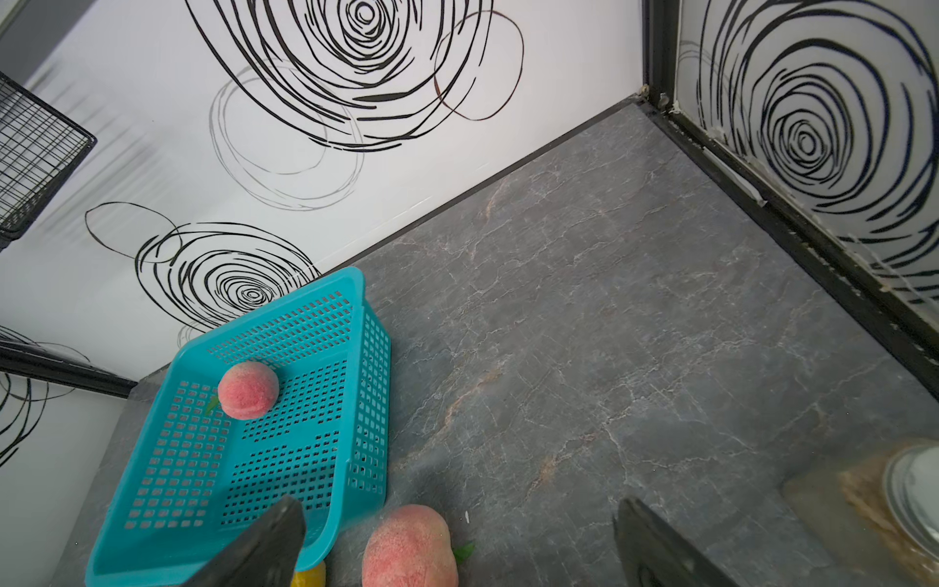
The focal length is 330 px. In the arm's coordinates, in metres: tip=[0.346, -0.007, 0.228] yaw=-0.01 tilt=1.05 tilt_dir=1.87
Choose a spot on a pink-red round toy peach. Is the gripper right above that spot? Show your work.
Pink-red round toy peach: at (409, 555)
Spot straight below the gripper: (593, 487)
Offset right in the picture ≈ -0.133 m
Offset up in the picture ≈ -0.043 m
Picture right, in the arm's axes = (cos(yaw), sin(yaw)) = (cos(-0.01), sin(-0.01)) = (1.000, -0.010)
Picture up, in the arm's axes = (-sin(yaw), cos(yaw)) = (0.010, 1.000)
Move = offset right · picture right + offset up · picture up = -0.133 · (1.000, -0.010) + (-0.043) · (0.010, 1.000) = (-0.133, -0.042) m
Goal = tip + move = (0.346, -0.007) + (-0.133, -0.042) = (0.213, -0.049) m
Length of the move = √((-0.133)² + (-0.042)²) = 0.139 m
Lined up (within 0.02 m)? 0.139 ≥ 0.02, so no
